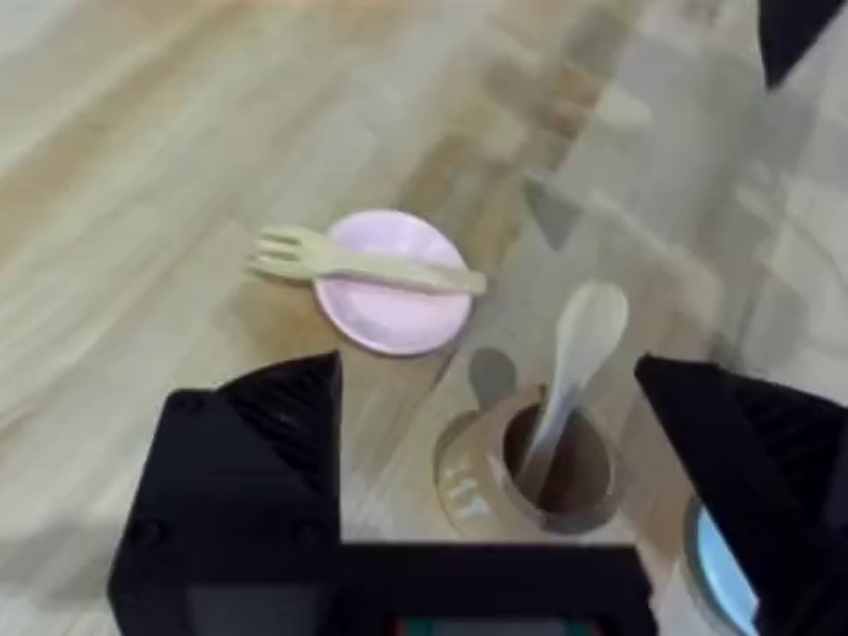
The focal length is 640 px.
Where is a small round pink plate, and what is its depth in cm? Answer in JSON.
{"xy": [394, 310], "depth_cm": 31.8}
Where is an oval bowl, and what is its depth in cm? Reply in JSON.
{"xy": [571, 361], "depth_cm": 23.7}
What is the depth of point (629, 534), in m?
0.299
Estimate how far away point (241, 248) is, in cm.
32.1
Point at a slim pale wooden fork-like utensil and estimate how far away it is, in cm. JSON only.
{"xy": [366, 265], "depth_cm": 31.0}
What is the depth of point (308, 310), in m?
0.314
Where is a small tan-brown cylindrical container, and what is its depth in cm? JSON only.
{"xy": [529, 476], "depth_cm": 24.8}
